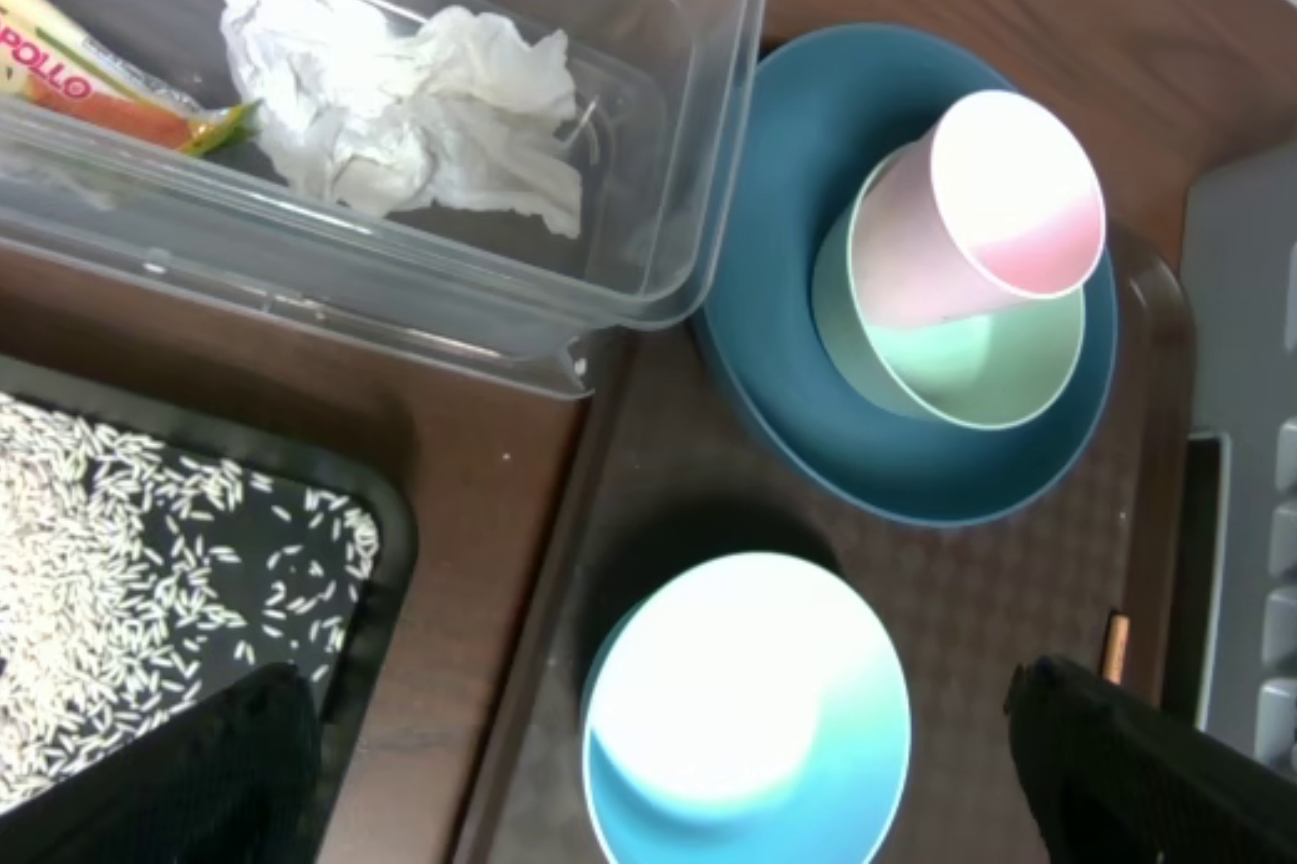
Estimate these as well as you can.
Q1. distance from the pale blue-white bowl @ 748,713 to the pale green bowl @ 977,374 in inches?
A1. It's about 6.7 inches.

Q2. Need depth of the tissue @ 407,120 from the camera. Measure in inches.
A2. I'd say 10.5 inches.

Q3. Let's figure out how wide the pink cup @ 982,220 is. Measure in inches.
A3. Maybe 3.6 inches.

